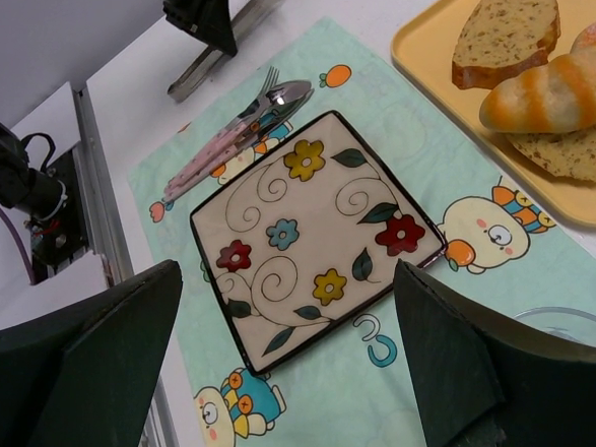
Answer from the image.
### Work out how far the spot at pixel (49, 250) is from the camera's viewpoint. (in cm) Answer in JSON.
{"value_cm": 57.3}

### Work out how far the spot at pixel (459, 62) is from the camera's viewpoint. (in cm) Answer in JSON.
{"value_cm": 38.6}

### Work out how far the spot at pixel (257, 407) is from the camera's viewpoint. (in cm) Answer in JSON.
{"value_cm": 35.8}

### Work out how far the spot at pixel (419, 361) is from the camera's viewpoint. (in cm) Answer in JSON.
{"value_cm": 11.9}

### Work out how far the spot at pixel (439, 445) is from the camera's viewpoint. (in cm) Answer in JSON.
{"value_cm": 10.3}

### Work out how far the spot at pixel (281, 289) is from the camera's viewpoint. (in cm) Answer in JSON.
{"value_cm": 38.6}

